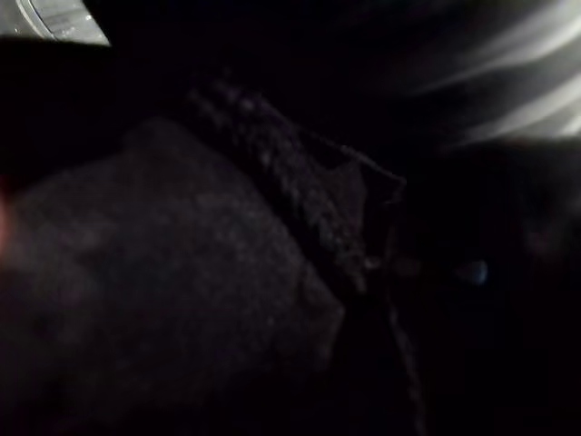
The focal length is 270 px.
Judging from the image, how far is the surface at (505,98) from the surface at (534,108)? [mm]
10 millimeters
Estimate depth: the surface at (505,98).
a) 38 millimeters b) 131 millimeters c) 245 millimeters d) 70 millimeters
d
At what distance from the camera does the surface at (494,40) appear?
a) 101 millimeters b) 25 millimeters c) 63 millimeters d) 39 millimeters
c
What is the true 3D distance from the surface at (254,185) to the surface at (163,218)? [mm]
20 millimeters
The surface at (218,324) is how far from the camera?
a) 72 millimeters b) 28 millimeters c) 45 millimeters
c
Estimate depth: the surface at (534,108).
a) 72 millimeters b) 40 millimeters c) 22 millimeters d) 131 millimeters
a
